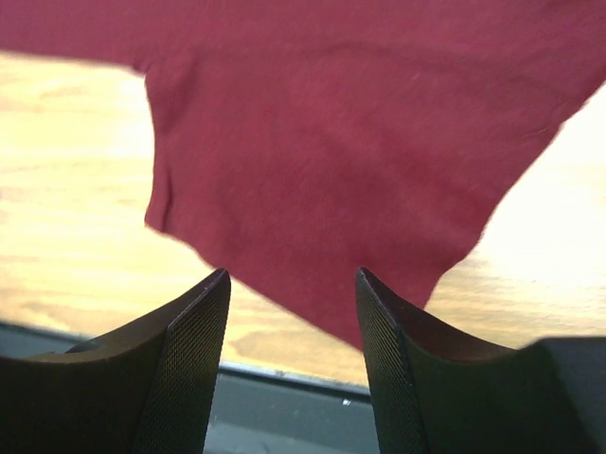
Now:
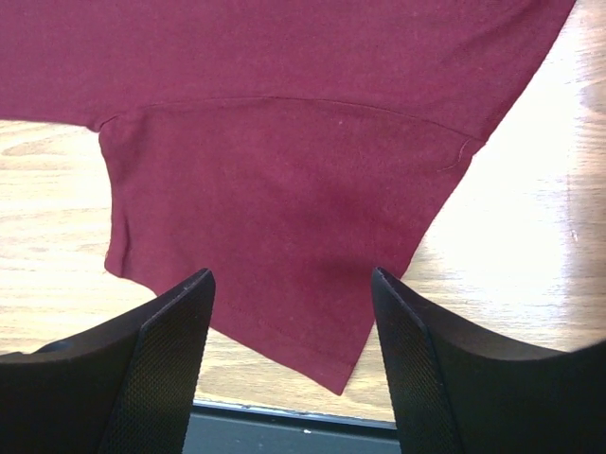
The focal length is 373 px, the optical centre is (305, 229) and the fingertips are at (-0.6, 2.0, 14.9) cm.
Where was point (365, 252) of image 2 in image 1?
[431, 221]
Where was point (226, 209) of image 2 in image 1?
[279, 167]
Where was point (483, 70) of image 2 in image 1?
[592, 20]
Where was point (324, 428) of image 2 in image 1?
[364, 401]
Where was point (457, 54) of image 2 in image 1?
[562, 1]
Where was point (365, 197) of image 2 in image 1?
[437, 161]
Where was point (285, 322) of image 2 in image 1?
[334, 290]
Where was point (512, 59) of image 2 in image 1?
out of view
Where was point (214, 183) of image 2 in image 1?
[268, 138]
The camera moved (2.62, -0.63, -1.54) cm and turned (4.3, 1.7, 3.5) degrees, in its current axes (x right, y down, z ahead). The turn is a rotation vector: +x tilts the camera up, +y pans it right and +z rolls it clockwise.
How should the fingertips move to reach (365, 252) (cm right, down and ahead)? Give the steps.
In image 1: (431, 221)
Lens distortion: small
Corrected for the turn = (431, 221) rotated by (-4.3, -1.7, -3.5) degrees = (419, 242)
Shift in x = 419 - 365 = 54 px
Pixels from centre = 419 - 305 = 114 px
Depth = (focal length * move right - pixels from centre * move ahead) / shift = (373 * 2.62 - 114 * (-1.54)) / 54 = (977.26 - (-175.56)) / 54 = 1152.82 / 54 = 21.3 cm
Right of the camera = (x - centre x) * depth / focal length = (365 - 305) * 21.3 / 373 = 3.4 cm
Down from the camera = (y - centre y) * depth / focal length = (252 - 229) * 21.3 / 373 = 1.3 cm
From the fingertips = (right, down, depth) - fingertips = (3.4, 1.3, 21.3) - (-0.6, 2.0, 14.9) = (4.0, -0.7, 6.4) cm
Between the fingers? no
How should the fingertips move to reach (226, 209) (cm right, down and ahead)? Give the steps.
In image 1: (279, 167)
Lens distortion: small
Corrected for the turn = (279, 167) rotated by (-4.3, -1.7, -3.5) degrees = (265, 197)
Shift in x = 265 - 226 = 39 px
Pixels from centre = 265 - 305 = -40 px
Depth = (focal length * move right - pixels from centre * move ahead) / shift = (373 * 2.62 - (-40) * (-1.54)) / 39 = (977.26 - 61.6) / 39 = 915.66 / 39 = 23.5 cm
Right of the camera = (x - centre x) * depth / focal length = (226 - 305) * 23.5 / 373 = -5.0 cm
Down from the camera = (y - centre y) * depth / focal length = (209 - 229) * 23.5 / 373 = -1.3 cm
From the fingertips = (right, down, depth) - fingertips = (-5.0, -1.3, 23.5) - (-0.6, 2.0, 14.9) = (-4.4, -3.3, 8.6) cm
Between the fingers? no
